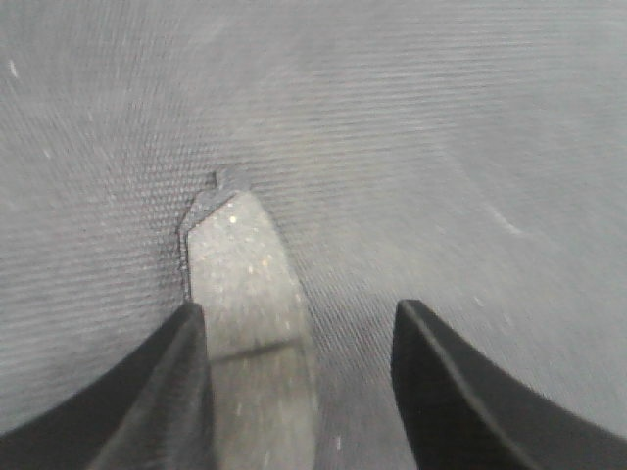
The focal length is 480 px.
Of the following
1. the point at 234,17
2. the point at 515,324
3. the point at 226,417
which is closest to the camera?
the point at 226,417

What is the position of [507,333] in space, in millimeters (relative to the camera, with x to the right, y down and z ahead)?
(84, 48, 197)

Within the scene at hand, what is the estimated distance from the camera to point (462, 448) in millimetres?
81

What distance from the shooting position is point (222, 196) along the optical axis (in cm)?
16.6

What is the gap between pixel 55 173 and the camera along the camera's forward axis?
0.506 feet

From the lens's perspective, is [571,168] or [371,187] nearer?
[371,187]

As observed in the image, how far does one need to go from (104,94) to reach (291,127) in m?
0.064

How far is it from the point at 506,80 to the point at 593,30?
0.185 ft

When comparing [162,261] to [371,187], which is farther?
[371,187]

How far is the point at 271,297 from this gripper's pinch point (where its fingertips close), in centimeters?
4.4

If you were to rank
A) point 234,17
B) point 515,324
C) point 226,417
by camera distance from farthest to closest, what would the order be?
point 515,324, point 234,17, point 226,417

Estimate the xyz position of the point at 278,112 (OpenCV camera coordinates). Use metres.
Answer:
(-0.008, -0.037, 0.176)

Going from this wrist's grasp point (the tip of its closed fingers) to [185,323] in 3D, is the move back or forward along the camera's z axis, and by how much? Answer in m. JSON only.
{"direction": "back", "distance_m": 0.019}

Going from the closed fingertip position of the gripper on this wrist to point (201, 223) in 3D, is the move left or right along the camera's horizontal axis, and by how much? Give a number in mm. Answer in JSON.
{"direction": "left", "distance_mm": 33}

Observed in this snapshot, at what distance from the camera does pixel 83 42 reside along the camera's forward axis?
0.523 ft

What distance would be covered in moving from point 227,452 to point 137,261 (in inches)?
2.63

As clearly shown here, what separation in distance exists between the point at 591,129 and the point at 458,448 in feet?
0.609

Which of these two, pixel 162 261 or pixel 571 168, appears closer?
pixel 162 261

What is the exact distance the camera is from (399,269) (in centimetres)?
18.6

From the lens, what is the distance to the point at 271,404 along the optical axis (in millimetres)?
153

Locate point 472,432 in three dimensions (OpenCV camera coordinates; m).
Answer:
(0.027, 0.034, 0.077)

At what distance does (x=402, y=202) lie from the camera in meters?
0.188

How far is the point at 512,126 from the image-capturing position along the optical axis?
0.671 ft

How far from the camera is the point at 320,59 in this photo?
0.598 ft

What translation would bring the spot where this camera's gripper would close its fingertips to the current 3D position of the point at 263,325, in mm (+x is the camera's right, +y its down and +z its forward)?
(-13, 7, 40)

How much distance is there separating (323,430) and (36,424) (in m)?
0.122

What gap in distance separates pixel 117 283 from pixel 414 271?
0.108 metres
